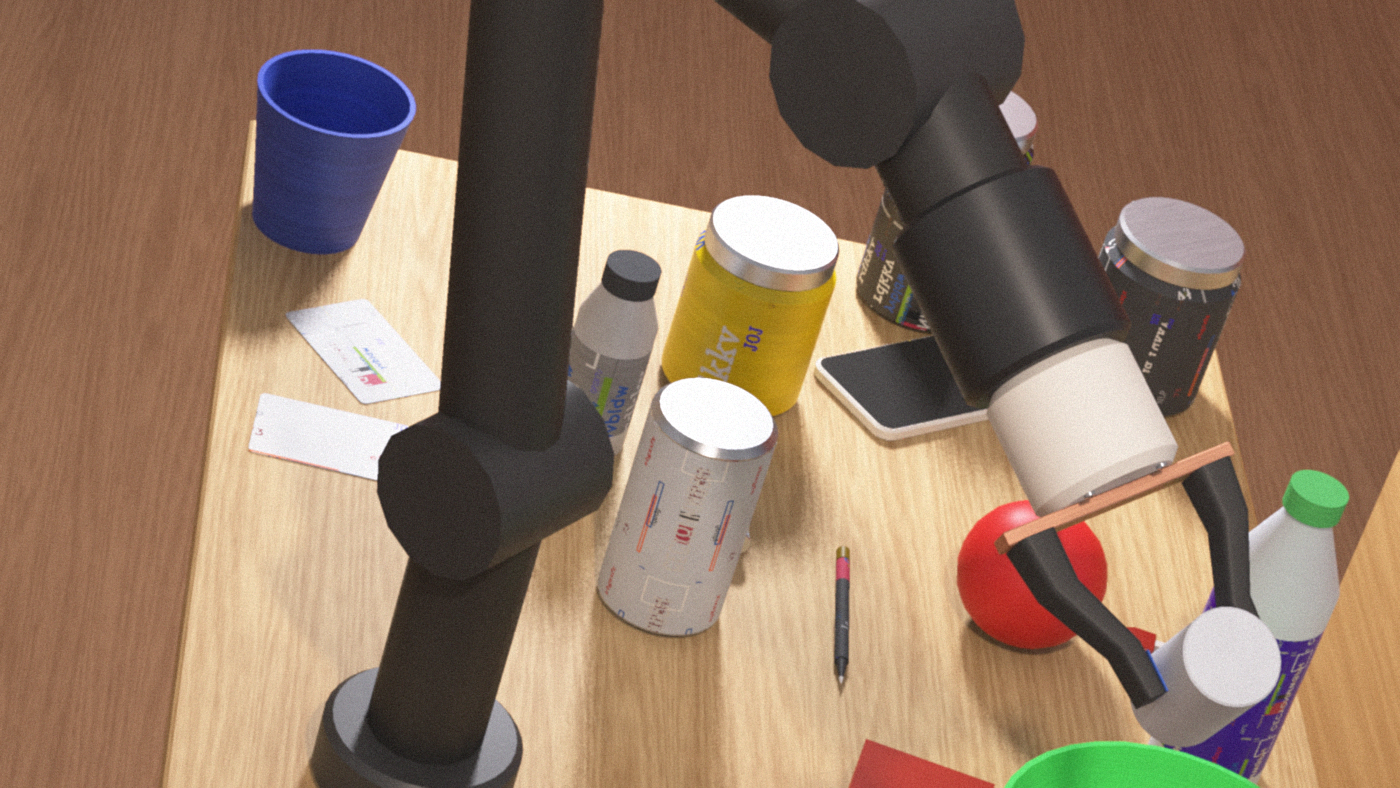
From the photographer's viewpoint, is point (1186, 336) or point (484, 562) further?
point (1186, 336)

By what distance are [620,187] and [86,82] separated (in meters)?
0.495

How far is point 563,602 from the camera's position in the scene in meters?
2.008

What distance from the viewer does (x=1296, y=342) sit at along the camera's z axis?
369.5 centimetres

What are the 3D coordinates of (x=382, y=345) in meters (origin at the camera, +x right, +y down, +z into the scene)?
(-0.174, -0.027, 2.153)

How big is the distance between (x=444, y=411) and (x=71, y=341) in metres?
1.521

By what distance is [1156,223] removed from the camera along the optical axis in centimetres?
226.0

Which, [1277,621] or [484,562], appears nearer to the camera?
[484,562]

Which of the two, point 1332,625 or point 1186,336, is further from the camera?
point 1332,625

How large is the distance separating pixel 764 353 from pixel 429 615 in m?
0.424

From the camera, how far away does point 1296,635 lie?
195.0 centimetres

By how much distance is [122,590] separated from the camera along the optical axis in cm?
295.7

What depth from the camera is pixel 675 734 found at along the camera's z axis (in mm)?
1944

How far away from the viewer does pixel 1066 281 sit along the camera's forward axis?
1557 mm

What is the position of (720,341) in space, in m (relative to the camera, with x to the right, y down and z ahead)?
(0.011, -0.029, 2.151)

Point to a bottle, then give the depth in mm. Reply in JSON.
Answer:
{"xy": [616, 339], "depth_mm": 2073}

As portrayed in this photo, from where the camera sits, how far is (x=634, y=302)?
2.069 m

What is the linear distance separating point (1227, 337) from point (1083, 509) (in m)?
2.142
